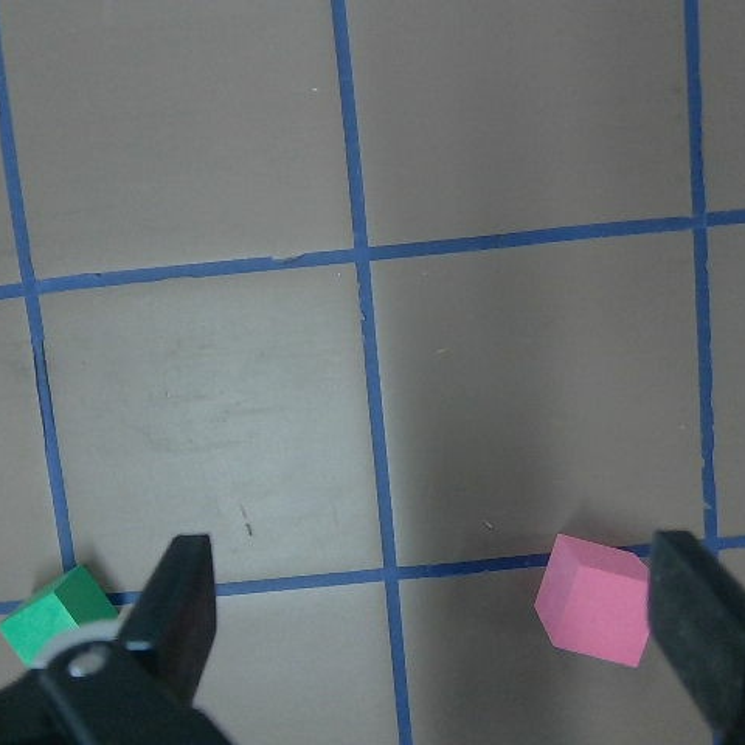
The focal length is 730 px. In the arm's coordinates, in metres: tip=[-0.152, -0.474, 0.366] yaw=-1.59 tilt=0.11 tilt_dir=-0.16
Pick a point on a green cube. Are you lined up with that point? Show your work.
Green cube: pixel (72, 601)
Going straight down, the gripper lands at: (399, 375)
Error right in the picture ~ -0.229 m
Error up in the picture ~ -0.152 m
Picture right, in the arm's axes = (cos(yaw), sin(yaw)) = (cos(-1.59), sin(-1.59)) = (-0.019, -1.000)
Picture up, in the arm's axes = (-sin(yaw), cos(yaw)) = (1.000, -0.019)
Move = error right * picture right + error up * picture up = -0.229 * (-0.019, -1.000) + (-0.152) * (1.000, -0.019) = (-0.148, 0.232) m
Goal = tip + move = (-0.152, -0.474) + (-0.148, 0.232) = (-0.300, -0.242) m
Distance to move = sqrt((-0.148)**2 + 0.232**2) = 0.275 m
Lined up (within 0.02 m)? 0.275 >= 0.02, so no
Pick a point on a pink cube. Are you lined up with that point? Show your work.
Pink cube: pixel (592, 598)
Going straight down, the gripper lands at: (399, 375)
Error right in the picture ~ 0.123 m
Error up in the picture ~ -0.140 m
Picture right, in the arm's axes = (cos(yaw), sin(yaw)) = (cos(-1.59), sin(-1.59)) = (-0.019, -1.000)
Picture up, in the arm's axes = (-sin(yaw), cos(yaw)) = (1.000, -0.019)
Move = error right * picture right + error up * picture up = 0.123 * (-0.019, -1.000) + (-0.140) * (1.000, -0.019) = (-0.142, -0.120) m
Goal = tip + move = (-0.152, -0.474) + (-0.142, -0.120) = (-0.294, -0.594) m
Distance to move = sqrt((-0.142)**2 + (-0.120)**2) = 0.186 m
Lined up (within 0.02 m)? 0.186 >= 0.02, so no
